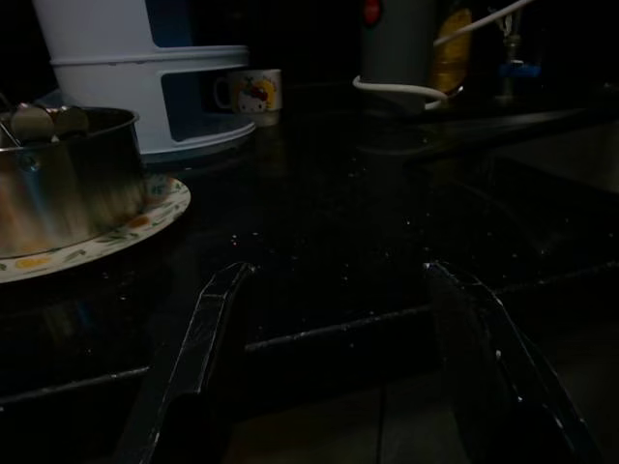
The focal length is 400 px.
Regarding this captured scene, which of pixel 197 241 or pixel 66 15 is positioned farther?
pixel 66 15

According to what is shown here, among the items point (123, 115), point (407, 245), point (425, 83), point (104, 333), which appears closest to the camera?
point (104, 333)

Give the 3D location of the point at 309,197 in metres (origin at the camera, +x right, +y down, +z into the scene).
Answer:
(-0.003, -0.024, 0.331)

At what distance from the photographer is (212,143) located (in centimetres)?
48.0

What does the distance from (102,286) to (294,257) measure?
11.1cm

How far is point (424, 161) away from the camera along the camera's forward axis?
1.330ft

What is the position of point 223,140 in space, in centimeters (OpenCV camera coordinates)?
(-10.9, -10.7, 49.1)

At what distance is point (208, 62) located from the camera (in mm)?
452

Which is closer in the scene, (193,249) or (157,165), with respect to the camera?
(193,249)

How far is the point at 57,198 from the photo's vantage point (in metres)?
0.25

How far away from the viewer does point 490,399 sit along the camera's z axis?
7.1cm

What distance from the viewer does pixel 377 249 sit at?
0.795 ft

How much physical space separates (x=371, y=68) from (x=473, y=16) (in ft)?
0.74

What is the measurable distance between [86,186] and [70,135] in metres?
0.11

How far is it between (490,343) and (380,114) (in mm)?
620

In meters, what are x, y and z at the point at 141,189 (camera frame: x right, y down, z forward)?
(-0.137, -0.029, 0.316)

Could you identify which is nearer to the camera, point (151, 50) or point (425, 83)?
point (151, 50)

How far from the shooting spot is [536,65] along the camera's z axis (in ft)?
2.23

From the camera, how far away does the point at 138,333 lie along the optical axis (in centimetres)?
18.4

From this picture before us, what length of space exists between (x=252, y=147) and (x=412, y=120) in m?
0.30

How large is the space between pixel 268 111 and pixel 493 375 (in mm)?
591

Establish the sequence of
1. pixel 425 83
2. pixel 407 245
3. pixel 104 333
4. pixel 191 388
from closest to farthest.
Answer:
pixel 191 388 < pixel 104 333 < pixel 407 245 < pixel 425 83

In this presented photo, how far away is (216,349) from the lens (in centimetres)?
7.2
